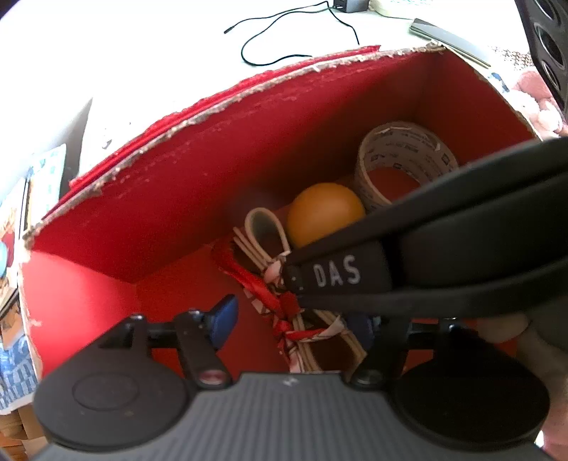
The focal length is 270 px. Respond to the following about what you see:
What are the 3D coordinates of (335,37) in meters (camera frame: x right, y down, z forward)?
(0.071, -0.326, 0.332)

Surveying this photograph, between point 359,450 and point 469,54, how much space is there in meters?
0.552

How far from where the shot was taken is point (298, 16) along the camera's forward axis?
0.369 meters

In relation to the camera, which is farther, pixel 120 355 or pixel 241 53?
pixel 241 53

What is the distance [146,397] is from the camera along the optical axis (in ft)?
0.152

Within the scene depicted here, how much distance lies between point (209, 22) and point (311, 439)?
0.634 metres

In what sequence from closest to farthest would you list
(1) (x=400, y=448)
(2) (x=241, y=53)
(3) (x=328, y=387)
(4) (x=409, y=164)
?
(1) (x=400, y=448), (3) (x=328, y=387), (4) (x=409, y=164), (2) (x=241, y=53)

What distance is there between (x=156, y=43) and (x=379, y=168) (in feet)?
1.770

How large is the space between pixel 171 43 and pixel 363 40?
1.242ft

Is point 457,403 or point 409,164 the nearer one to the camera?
point 457,403

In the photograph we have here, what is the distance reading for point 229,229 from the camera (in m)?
0.211

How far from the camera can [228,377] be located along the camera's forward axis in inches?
2.41

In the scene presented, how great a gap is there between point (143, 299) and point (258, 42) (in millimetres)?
408

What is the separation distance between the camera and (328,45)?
1.062 ft

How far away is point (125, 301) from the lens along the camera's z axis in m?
0.187

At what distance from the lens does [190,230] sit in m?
0.187

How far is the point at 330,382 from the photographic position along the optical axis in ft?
0.193

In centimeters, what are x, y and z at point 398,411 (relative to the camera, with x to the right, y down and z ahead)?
(2.4, 4.0, 4.7)

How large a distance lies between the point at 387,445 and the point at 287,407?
2.4 cm

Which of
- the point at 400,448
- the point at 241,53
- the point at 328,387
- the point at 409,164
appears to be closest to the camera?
the point at 400,448

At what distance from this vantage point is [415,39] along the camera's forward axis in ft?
1.060

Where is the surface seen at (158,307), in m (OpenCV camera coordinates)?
(-0.115, 0.061, 0.201)
